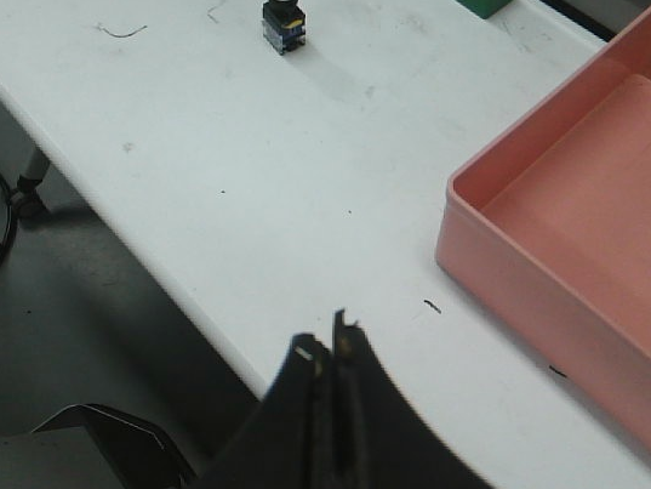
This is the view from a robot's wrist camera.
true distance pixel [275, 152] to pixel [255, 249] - 96 mm
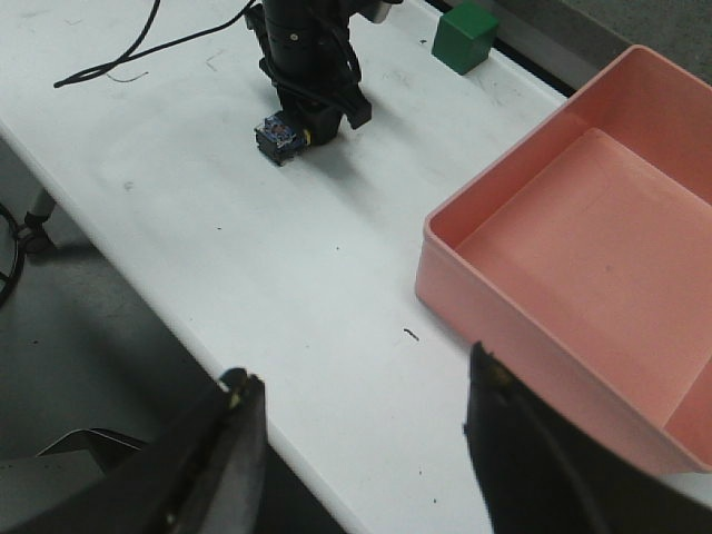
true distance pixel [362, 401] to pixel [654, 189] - 370 mm
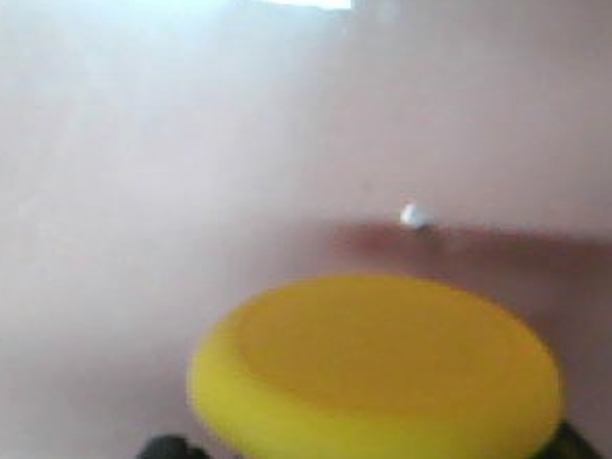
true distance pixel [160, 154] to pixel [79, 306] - 26 mm
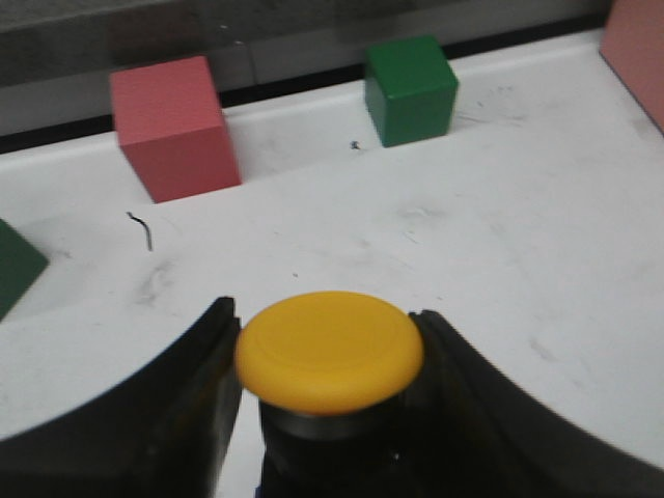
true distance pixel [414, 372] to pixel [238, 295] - 218 mm
